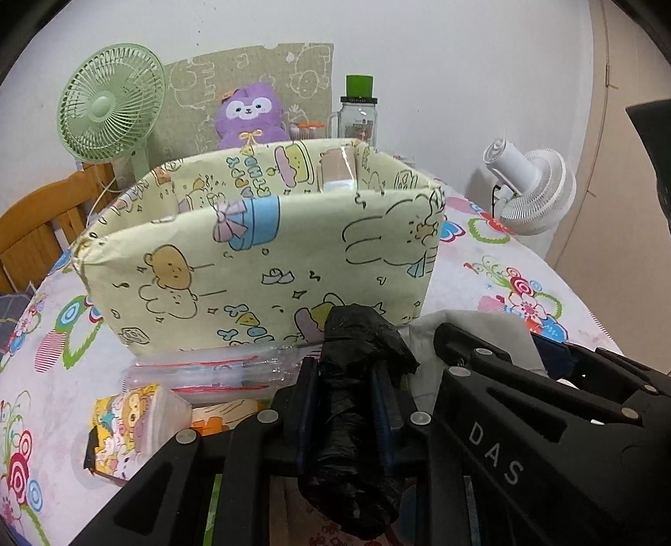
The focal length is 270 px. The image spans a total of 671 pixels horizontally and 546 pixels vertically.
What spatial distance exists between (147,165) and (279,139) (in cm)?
27.3

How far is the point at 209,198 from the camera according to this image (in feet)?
0.739

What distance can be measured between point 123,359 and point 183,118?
552 millimetres

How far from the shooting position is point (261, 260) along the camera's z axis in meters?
0.115

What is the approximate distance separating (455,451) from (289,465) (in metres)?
0.045

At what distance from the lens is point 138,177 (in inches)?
15.93

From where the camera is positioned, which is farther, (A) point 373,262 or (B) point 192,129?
(B) point 192,129

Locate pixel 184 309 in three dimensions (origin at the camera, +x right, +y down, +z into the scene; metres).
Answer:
(-0.075, 0.017, 0.118)

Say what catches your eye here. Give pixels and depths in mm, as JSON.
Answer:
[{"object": "tissue pack", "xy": [128, 428], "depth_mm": 76}, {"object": "crumpled black plastic bag", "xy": [353, 362], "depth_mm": 109}, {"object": "fabric bin", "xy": [260, 257], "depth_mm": 114}]

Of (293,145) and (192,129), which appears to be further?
(192,129)

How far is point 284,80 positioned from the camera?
480 mm

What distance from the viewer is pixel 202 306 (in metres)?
0.120

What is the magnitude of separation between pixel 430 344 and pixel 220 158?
220 mm

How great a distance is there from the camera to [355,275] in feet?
0.443

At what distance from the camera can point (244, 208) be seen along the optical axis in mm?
100

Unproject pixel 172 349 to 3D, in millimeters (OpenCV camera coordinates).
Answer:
(-96, 42, 132)

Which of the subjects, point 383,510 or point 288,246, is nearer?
point 383,510

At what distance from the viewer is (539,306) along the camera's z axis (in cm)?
19.4
